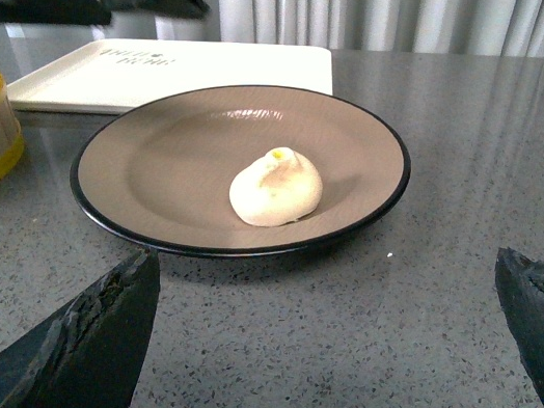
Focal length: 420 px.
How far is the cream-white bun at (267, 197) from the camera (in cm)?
25.7
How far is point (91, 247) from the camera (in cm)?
26.9
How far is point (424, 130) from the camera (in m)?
0.43
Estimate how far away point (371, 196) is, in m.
0.25
